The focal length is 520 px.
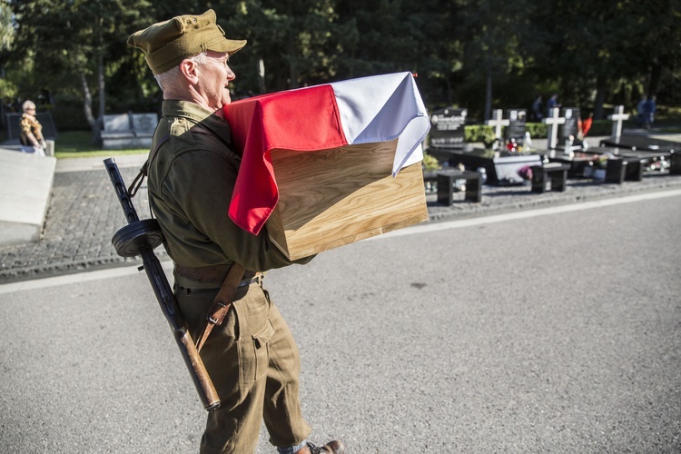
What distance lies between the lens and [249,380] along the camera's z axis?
2117 mm

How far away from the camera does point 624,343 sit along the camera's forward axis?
398cm

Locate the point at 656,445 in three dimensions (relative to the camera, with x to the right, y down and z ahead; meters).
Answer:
(1.72, 1.19, 2.83)

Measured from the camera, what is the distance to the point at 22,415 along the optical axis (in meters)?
3.22

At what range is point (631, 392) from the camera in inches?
131

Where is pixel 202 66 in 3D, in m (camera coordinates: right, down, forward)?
(-0.52, -0.61, 1.96)

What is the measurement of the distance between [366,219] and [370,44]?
2473 centimetres

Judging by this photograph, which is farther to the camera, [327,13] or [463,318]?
[327,13]

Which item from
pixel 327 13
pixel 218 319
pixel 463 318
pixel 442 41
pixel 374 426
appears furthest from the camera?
pixel 442 41

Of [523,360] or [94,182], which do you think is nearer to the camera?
[523,360]

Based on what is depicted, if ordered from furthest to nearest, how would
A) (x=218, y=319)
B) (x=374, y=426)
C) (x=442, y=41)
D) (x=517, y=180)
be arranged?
(x=442, y=41) > (x=517, y=180) > (x=374, y=426) > (x=218, y=319)

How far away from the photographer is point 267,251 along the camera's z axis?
1.82 m

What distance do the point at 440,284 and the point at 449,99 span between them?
1237 inches

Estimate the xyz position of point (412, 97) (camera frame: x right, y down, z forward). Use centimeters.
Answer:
(26, -46, 186)

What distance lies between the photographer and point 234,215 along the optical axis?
1600 millimetres

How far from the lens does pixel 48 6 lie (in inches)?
750

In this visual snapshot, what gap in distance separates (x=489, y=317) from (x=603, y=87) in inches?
1135

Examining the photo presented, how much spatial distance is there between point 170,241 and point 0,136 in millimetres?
28644

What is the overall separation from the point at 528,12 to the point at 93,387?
2797 centimetres

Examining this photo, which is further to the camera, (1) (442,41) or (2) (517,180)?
(1) (442,41)

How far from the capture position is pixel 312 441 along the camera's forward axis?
2.94m

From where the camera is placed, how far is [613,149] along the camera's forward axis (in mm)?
12492

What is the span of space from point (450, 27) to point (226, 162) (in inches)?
1179
